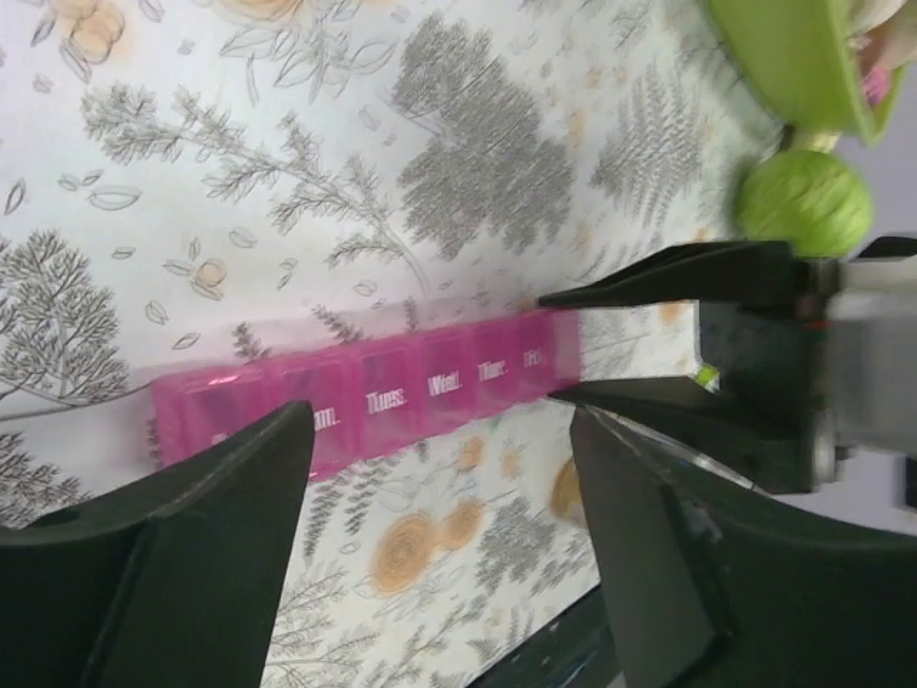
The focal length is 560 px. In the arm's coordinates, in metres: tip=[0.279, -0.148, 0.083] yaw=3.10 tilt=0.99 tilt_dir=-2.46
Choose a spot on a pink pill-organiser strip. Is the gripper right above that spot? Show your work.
Pink pill-organiser strip: pixel (383, 394)
Spot straight below the gripper: (323, 374)
Offset right in the image ≈ 0.022 m
Offset up in the image ≈ -0.012 m
Image right, in the arm's axes = (cos(yaw), sin(yaw)) = (cos(3.10), sin(3.10)) = (-0.999, 0.042)
Image up, in the arm's axes = (-sin(yaw), cos(yaw)) = (-0.042, -0.999)
Move = offset right * image right + offset up * image up = 0.022 * (-0.999, 0.042) + (-0.012) * (-0.042, -0.999) = (-0.021, 0.013) m
Target = tip + move = (0.279, -0.148) + (-0.021, 0.013) = (0.258, -0.135) m
Distance to move = sqrt((-0.021)^2 + 0.013^2) = 0.025 m
Lined up (within 0.02 m)? 0.025 >= 0.02, so no
